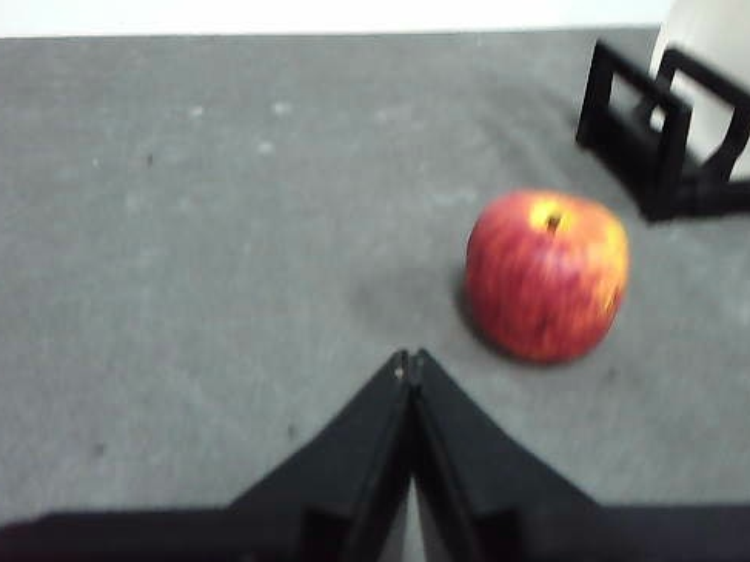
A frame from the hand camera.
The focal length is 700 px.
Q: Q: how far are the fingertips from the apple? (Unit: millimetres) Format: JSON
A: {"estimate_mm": 184}
